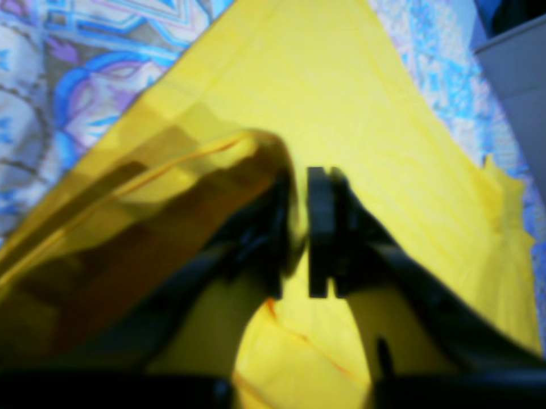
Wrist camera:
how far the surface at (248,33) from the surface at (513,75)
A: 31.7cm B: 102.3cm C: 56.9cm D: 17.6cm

C: 56.9cm

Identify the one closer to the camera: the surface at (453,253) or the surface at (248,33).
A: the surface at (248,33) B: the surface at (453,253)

A: the surface at (248,33)

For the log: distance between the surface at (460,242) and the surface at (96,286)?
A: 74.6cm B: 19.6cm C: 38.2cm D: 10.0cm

C: 38.2cm

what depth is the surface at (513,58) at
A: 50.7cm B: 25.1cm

A: 50.7cm

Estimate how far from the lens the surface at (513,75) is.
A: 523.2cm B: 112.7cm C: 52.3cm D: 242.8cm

C: 52.3cm

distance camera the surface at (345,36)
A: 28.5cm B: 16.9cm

A: 28.5cm

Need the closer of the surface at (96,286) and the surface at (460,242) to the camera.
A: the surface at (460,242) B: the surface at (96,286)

B: the surface at (96,286)

